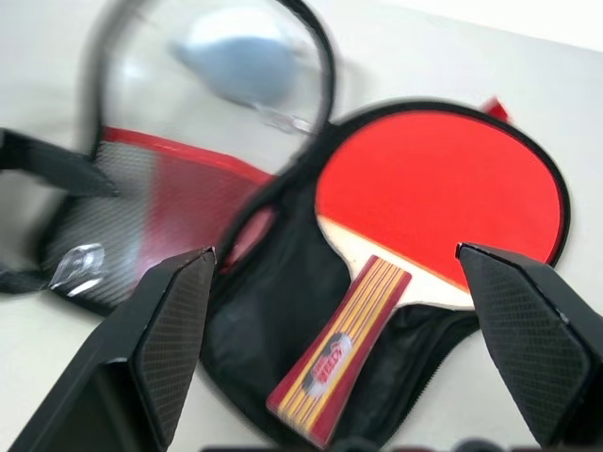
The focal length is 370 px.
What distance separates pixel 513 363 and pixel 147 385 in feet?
0.241

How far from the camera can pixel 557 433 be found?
0.066m

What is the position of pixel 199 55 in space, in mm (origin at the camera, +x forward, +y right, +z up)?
(279, -72, 130)

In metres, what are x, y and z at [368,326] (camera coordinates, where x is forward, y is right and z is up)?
(0.203, 0.040, -0.055)

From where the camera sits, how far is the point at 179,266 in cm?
8.2

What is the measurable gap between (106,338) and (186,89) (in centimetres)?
31.2

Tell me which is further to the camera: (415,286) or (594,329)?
(415,286)

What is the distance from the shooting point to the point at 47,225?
242 millimetres

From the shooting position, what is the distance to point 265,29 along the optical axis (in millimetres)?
266

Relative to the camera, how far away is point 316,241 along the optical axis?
0.767 feet

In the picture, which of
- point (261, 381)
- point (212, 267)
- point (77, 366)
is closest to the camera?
point (77, 366)

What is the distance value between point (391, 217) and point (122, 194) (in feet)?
0.582

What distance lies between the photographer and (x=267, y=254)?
22.7 centimetres

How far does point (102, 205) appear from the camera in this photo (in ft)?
0.796

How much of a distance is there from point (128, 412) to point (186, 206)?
187 millimetres

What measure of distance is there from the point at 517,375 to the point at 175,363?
0.071 metres

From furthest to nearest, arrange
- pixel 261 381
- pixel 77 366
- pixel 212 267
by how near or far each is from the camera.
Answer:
pixel 261 381
pixel 212 267
pixel 77 366

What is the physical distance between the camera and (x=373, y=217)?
24.1 cm

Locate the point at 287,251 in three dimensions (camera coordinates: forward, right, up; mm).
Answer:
(230, -5, -16)

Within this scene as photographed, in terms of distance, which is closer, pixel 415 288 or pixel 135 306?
pixel 135 306

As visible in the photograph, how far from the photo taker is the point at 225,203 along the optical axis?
24.0 centimetres

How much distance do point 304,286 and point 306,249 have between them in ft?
0.082

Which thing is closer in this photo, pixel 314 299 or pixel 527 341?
pixel 527 341
